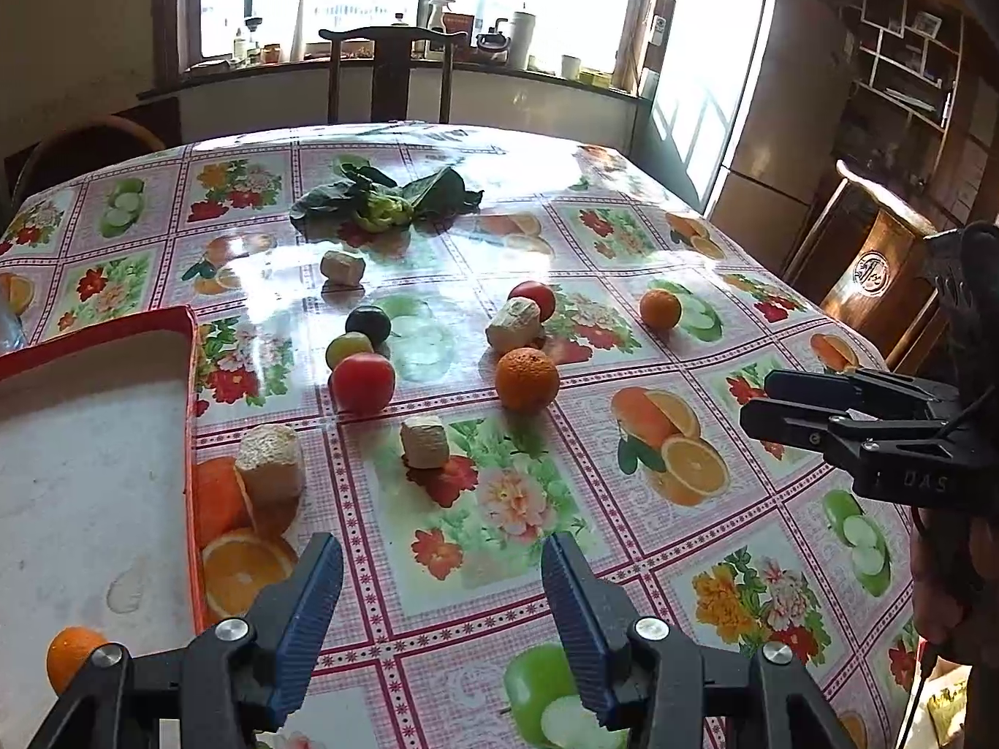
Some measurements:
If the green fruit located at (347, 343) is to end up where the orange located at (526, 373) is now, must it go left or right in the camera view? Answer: Right
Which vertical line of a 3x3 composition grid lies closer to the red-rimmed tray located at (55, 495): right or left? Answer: Left
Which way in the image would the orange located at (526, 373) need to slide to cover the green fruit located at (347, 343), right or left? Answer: Left
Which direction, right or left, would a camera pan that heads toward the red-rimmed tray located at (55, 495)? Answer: Left
